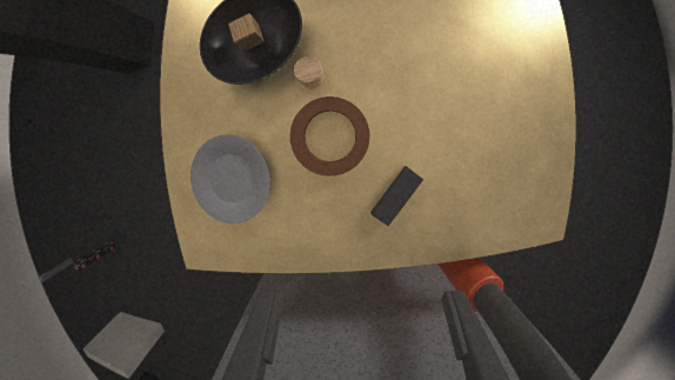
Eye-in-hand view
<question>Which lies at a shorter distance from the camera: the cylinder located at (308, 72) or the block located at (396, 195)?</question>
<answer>the cylinder</answer>
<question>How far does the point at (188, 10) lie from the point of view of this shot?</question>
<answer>32.8 cm</answer>
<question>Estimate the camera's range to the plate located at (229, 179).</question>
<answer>39.1 cm</answer>
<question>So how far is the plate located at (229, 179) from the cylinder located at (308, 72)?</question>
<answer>21.0 cm</answer>
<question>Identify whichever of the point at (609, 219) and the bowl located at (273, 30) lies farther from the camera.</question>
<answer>the point at (609, 219)</answer>
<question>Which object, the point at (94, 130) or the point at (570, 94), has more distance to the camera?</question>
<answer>the point at (94, 130)</answer>
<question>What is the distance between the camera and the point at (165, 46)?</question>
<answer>34.3 cm</answer>
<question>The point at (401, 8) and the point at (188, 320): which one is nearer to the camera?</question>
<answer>the point at (401, 8)</answer>
